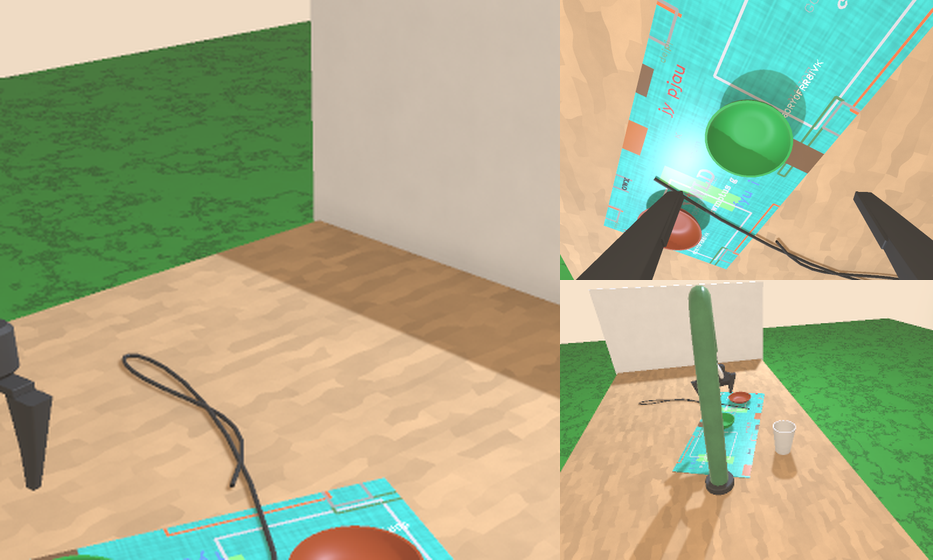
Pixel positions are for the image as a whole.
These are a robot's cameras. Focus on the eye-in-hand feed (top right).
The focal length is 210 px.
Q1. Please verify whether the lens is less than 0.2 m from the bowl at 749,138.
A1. no

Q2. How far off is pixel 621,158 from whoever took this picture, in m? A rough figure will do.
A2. 0.33

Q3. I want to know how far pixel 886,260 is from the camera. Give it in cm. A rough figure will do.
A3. 41

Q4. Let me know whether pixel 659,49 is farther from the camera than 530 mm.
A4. no

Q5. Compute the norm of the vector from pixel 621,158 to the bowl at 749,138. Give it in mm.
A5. 203

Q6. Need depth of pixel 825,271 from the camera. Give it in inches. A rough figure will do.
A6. 17

